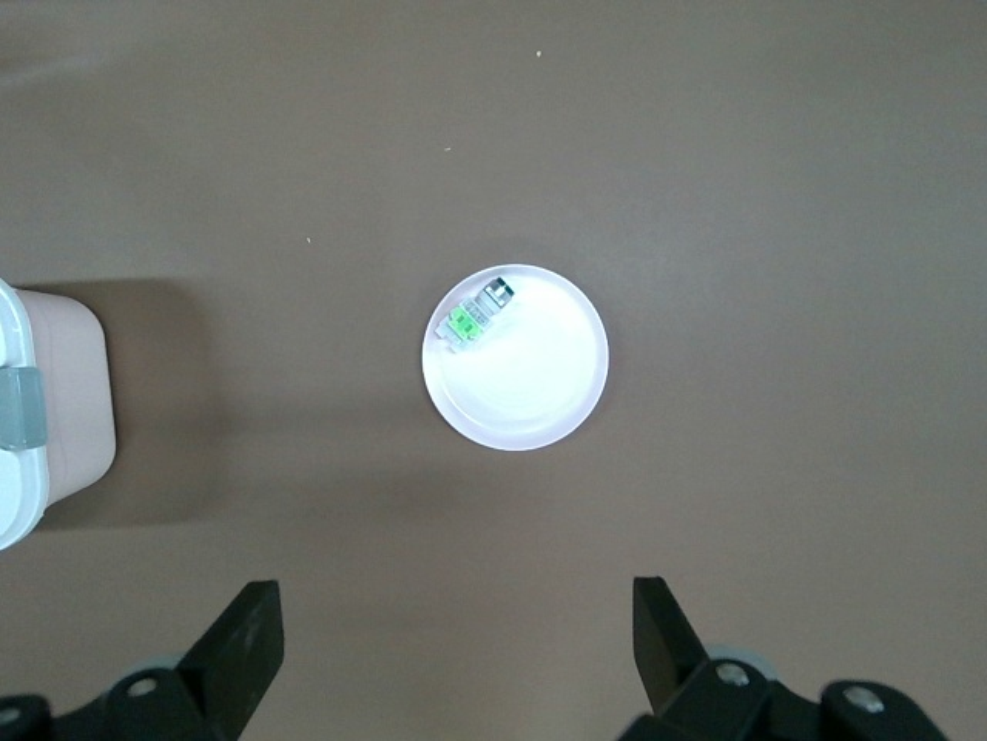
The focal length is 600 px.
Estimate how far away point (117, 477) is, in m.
0.63
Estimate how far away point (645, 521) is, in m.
0.62
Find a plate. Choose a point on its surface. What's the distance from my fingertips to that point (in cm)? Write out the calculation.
Where the fingertips would meet: pixel (457, 590), depth ≈ 16.4 cm
Plate: pixel (515, 392), depth ≈ 60.9 cm
Ahead = object depth - fingertip depth = 60.9 - 16.4 = 44.5 cm
Right of the fingertips ≈ 3.0 cm
Down from the fingertips ≈ -4.0 cm
Total distance = √(ahead² + right² + down²) = √(44.5² + 3.0² + (-4.0)²) = 44.8 cm
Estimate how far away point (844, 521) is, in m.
0.62
